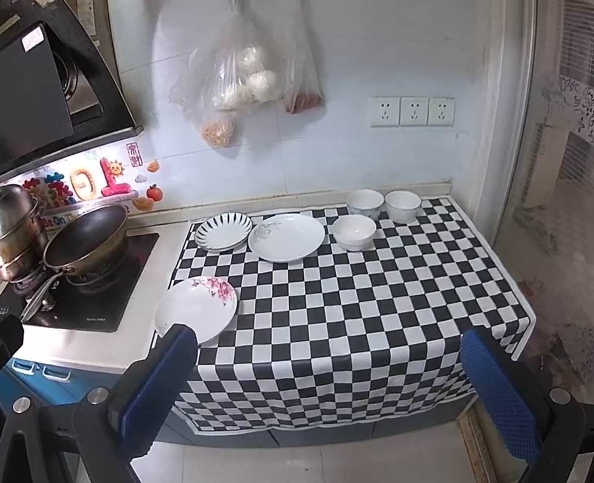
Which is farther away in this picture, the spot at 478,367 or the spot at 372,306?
The spot at 372,306 is the more distant one.

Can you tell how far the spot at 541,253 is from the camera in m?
The camera is 0.637 meters from the spot at 541,253.

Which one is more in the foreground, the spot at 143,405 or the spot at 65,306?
That would be the spot at 143,405.

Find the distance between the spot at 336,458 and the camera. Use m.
I'd say 1.028 meters.

